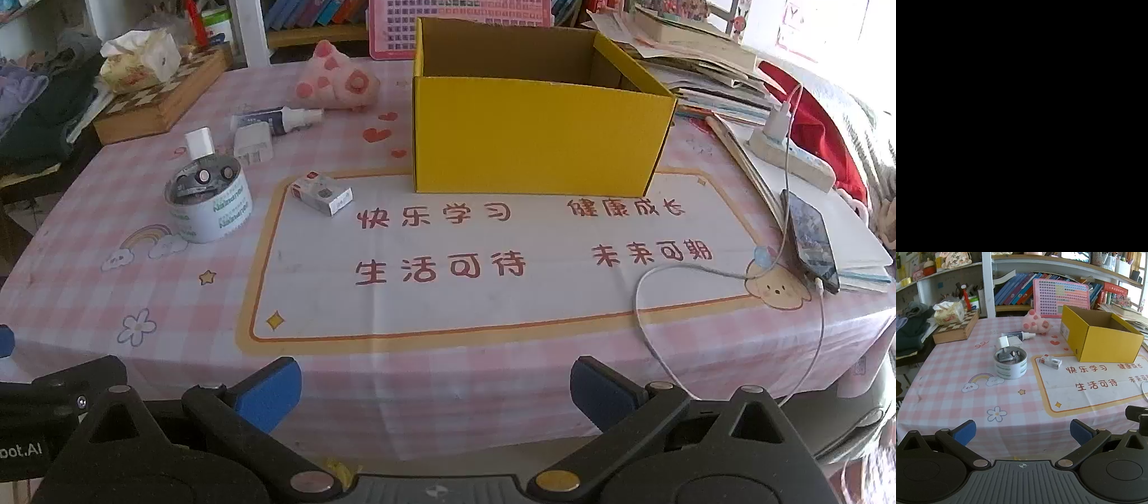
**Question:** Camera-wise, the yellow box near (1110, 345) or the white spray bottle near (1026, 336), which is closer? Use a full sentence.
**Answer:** Of the yellow box near (1110, 345) and the white spray bottle near (1026, 336), nearest the camera position is the yellow box.

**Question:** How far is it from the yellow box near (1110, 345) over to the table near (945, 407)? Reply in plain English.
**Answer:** Straight-line distance, the yellow box near (1110, 345) to the table near (945, 407): 18.4 in.

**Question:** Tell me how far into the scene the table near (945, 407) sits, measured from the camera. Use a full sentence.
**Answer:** The camera sees the table near (945, 407) at a depth of 11.3 in.

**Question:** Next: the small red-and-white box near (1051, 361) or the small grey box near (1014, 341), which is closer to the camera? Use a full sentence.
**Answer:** Between the small red-and-white box near (1051, 361) and the small grey box near (1014, 341), the lens is nearest to the small red-and-white box.

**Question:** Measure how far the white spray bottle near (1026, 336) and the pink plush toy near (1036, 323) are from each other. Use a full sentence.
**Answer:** The white spray bottle near (1026, 336) and the pink plush toy near (1036, 323) sit about 2.6 in from each other.

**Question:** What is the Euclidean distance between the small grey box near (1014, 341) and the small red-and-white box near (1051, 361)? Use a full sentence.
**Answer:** From the small grey box near (1014, 341) to the small red-and-white box near (1051, 361) it is 5.3 in.

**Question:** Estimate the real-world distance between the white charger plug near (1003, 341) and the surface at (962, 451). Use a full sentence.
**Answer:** distance from the white charger plug near (1003, 341) to the surface at (962, 451) is roughly 12.8 in

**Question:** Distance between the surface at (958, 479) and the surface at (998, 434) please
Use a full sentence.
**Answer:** A string stretched from the surface at (958, 479) to the surface at (998, 434) would measure 9.2 in.

